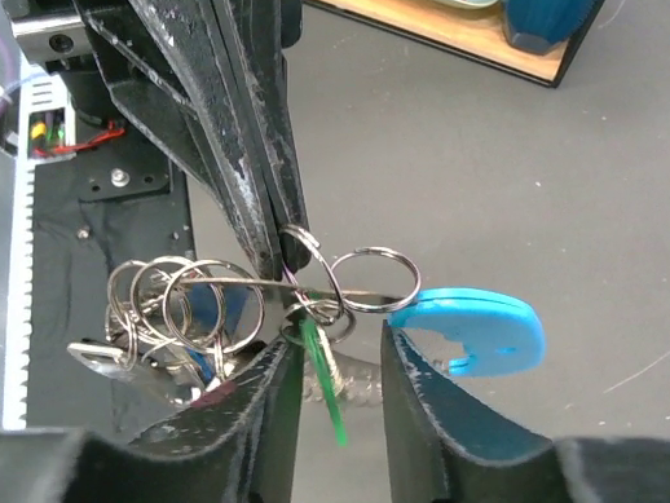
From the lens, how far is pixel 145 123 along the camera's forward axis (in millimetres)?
143

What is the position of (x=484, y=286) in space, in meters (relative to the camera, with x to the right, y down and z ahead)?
(0.113, 0.026, 0.378)

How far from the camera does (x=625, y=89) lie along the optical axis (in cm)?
47.7

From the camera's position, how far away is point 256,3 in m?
0.104

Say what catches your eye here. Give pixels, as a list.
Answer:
- keyring (317, 303)
- silver keys (102, 356)
- blue-headed key (472, 331)

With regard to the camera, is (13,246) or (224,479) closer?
(224,479)

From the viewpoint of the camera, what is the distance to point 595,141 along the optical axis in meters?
0.446

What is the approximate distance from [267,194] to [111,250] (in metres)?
0.313

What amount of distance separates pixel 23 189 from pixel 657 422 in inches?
19.72

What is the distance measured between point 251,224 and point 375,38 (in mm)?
443

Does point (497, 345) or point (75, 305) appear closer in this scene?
point (497, 345)

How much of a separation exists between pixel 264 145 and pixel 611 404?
13.19 inches

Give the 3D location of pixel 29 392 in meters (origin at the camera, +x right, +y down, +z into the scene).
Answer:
(-0.199, 0.092, 0.332)

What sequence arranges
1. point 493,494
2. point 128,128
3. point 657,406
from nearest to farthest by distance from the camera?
point 493,494 < point 657,406 < point 128,128

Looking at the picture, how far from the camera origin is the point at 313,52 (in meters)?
0.487

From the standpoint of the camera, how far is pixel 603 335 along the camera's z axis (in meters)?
0.362

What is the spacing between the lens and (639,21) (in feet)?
1.718

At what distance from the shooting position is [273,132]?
0.357ft
